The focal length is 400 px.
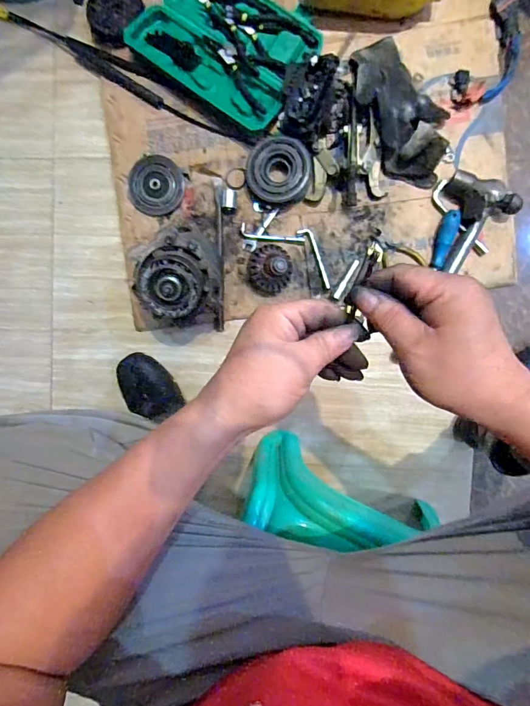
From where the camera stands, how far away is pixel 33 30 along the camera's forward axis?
0.756 metres

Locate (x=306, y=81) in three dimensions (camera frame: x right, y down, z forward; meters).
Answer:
(0.067, -0.440, 0.650)

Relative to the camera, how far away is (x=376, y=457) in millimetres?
757

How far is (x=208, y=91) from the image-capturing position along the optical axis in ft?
2.329

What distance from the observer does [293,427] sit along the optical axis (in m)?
0.754

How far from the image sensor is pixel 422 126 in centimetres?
66.2

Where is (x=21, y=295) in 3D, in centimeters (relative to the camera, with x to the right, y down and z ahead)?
(-48.1, -11.3, 79.1)

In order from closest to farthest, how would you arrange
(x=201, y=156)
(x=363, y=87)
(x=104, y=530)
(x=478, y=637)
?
(x=104, y=530), (x=478, y=637), (x=363, y=87), (x=201, y=156)

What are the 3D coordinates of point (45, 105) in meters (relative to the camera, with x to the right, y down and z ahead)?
(-0.418, -0.472, 0.763)

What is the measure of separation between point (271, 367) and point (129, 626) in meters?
0.263

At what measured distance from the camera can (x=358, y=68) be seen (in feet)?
2.186

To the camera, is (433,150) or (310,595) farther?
(433,150)

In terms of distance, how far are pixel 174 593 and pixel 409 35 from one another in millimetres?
894

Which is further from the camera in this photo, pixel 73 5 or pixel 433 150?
pixel 73 5

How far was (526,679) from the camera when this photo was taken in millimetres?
310

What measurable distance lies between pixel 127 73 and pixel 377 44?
444 mm

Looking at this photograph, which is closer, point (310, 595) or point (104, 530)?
point (104, 530)

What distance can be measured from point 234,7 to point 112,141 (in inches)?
12.47

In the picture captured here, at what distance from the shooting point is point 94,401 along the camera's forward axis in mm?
778

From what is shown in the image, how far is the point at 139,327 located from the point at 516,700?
2.307 feet

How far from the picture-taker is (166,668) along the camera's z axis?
0.344 meters

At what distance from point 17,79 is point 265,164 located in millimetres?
513

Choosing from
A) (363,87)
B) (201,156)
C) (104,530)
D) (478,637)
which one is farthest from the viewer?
(201,156)
